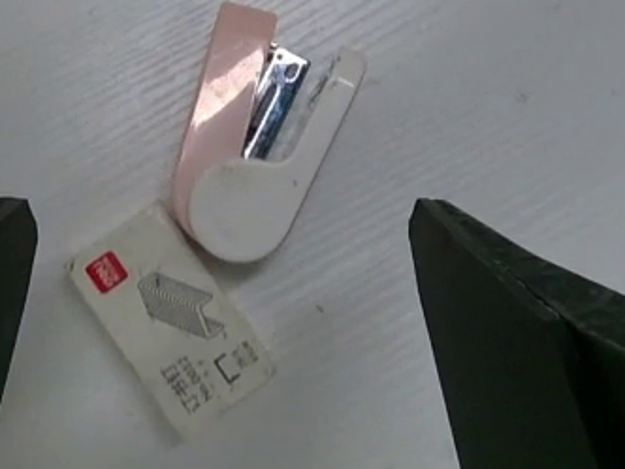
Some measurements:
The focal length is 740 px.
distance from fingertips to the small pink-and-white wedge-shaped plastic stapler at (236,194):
0.032 m
